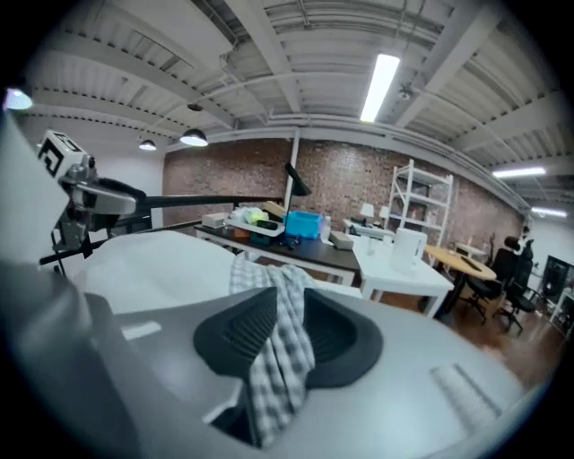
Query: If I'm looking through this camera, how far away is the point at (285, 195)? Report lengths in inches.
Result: about 119.6in
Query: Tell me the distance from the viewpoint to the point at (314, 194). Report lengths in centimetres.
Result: about 283.9cm
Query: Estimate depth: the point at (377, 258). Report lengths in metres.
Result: about 0.769m
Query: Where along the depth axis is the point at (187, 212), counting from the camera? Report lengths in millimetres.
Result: about 4176mm
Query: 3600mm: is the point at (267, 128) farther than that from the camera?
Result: no
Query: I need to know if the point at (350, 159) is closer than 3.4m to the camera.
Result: yes
